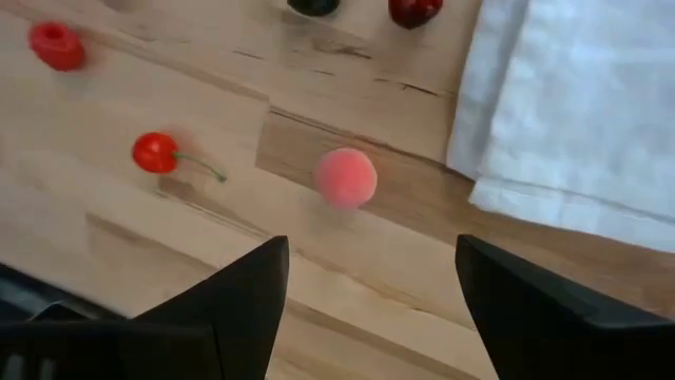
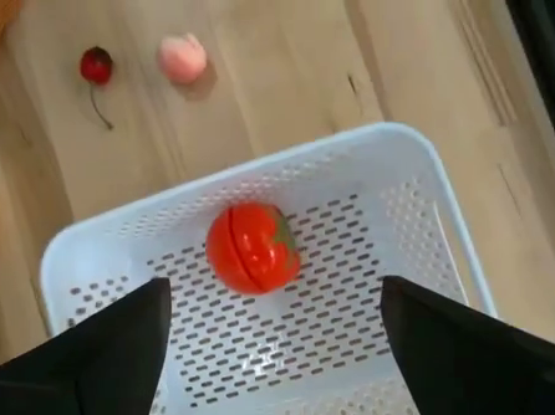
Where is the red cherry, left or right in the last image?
Left

